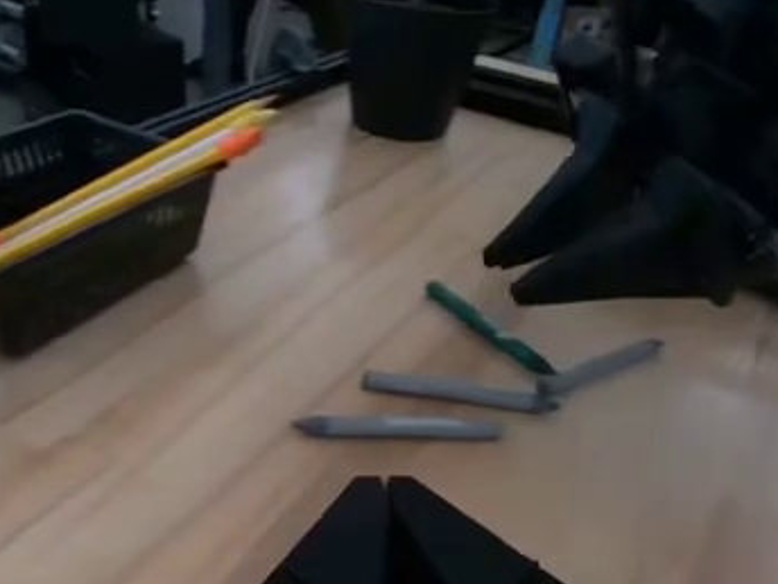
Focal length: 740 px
1. Of the grey crayon located at x=424, y=385 and the yellow pencil located at x=227, y=121, how many sit further left in the photo than the yellow pencil located at x=227, y=121: one or none?
None
2. If a robot mixed up left and right and fetched what it thought was the right one of the grey crayon located at x=424, y=385 and the yellow pencil located at x=227, y=121 in this image, which would it bring, the grey crayon located at x=424, y=385 or the yellow pencil located at x=227, y=121?
The yellow pencil
3. With a gradient filter shading the lower part of the frame, which of the yellow pencil located at x=227, y=121 or the grey crayon located at x=424, y=385 receives heavier shading?
The grey crayon
